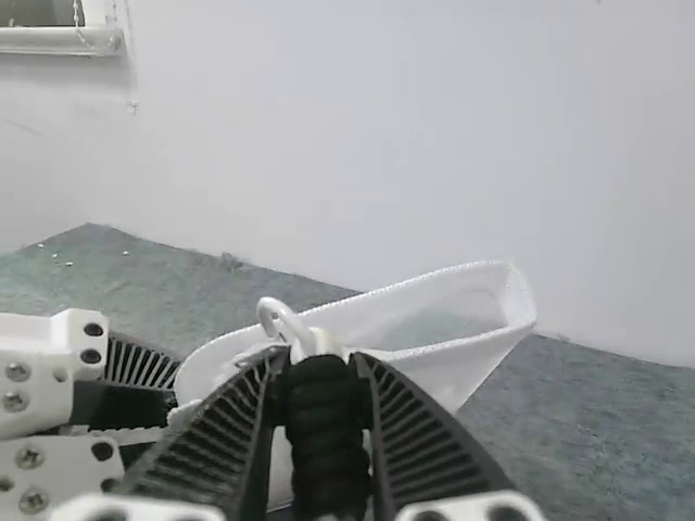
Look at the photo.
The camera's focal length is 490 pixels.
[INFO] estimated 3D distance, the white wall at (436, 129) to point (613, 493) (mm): 329
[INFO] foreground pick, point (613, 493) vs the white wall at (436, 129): point (613, 493)
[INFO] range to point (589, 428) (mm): 365
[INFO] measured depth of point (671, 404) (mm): 391
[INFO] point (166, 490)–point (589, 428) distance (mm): 361
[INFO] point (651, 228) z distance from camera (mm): 425
